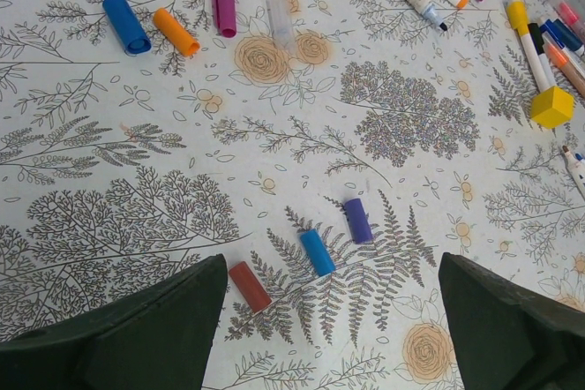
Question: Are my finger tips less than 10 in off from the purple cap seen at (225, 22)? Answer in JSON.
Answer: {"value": true}

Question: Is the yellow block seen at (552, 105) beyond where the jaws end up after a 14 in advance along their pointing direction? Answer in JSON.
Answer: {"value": false}

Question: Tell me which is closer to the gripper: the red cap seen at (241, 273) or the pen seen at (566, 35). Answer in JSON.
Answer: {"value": "red cap"}

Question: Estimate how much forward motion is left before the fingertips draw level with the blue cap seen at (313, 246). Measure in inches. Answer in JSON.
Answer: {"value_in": 2.4}

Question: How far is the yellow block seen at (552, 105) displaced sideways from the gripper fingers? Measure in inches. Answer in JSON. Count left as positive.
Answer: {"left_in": -7.7}

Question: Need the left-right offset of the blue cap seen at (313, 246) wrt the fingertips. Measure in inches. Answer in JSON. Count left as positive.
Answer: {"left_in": 0.5}

